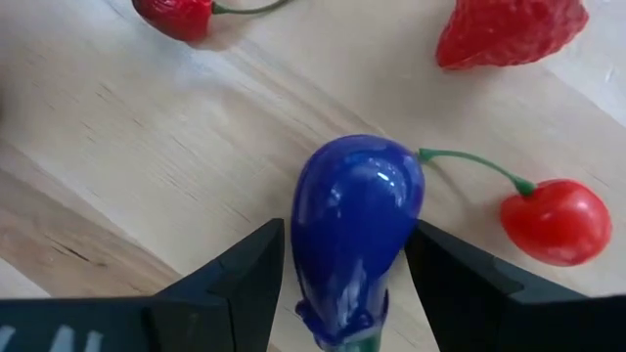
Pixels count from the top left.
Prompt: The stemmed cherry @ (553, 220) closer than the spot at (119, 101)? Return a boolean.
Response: True

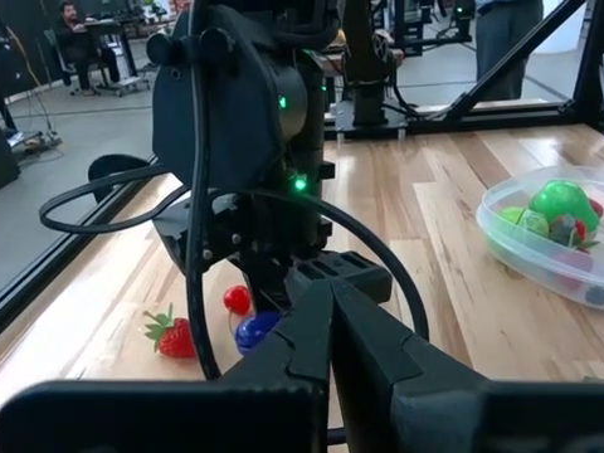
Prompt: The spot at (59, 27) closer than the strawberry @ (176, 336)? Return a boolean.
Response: False

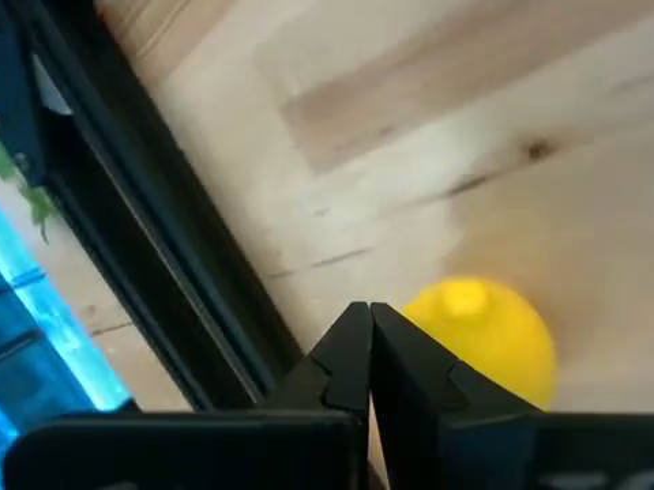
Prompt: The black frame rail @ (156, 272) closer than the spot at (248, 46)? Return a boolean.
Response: False

